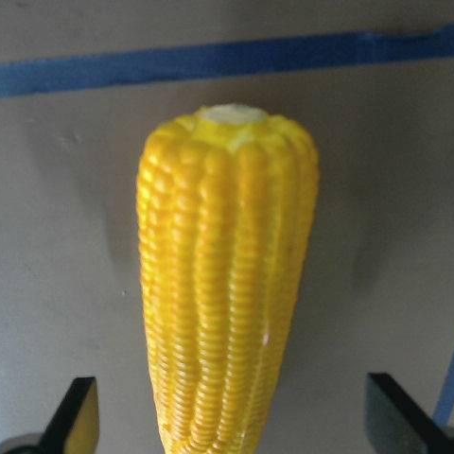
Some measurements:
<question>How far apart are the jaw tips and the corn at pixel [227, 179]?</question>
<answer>It measures 3.5 in.</answer>
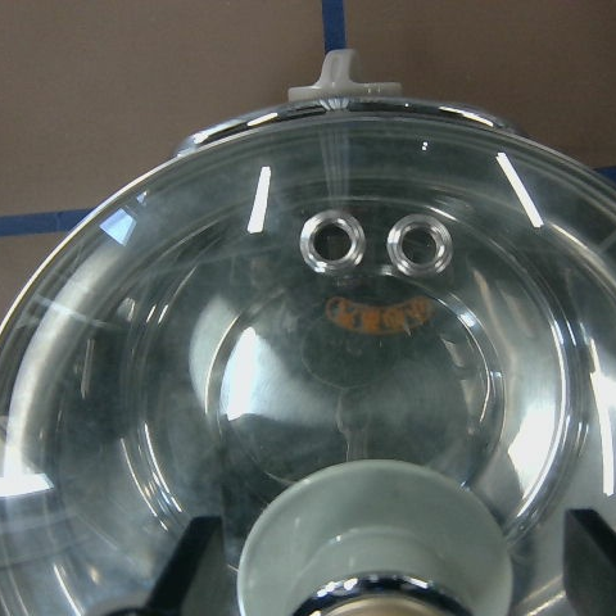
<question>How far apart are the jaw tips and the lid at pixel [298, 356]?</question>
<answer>It measures 4.3 in.</answer>
